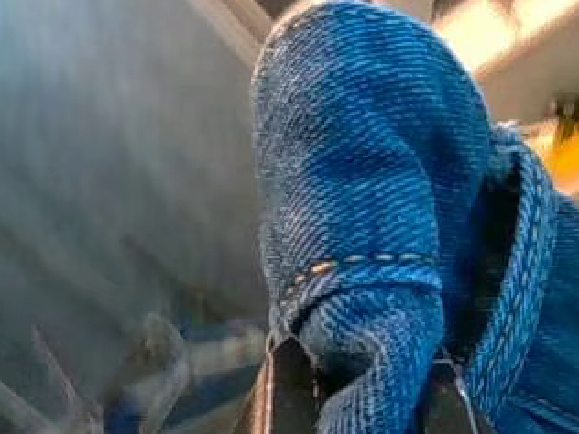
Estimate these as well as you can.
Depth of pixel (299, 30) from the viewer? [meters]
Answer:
Roughly 0.100 m.
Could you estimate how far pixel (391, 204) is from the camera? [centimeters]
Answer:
9.0 cm from the camera.
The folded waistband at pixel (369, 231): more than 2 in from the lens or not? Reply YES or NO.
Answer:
YES.
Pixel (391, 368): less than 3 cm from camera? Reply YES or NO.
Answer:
NO.
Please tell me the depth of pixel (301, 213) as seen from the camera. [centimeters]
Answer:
It's 9.3 cm away.
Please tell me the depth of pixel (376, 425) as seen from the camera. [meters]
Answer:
I'd say 0.072 m.
